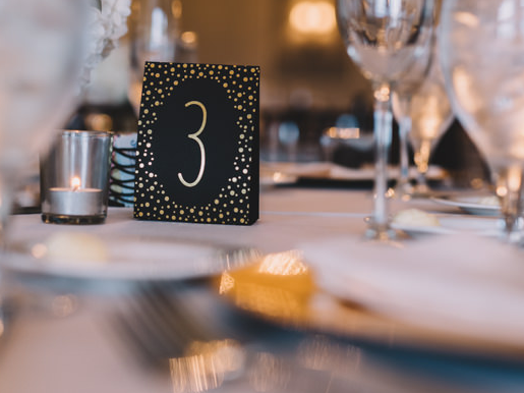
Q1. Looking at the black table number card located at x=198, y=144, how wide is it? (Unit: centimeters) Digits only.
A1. 8.9

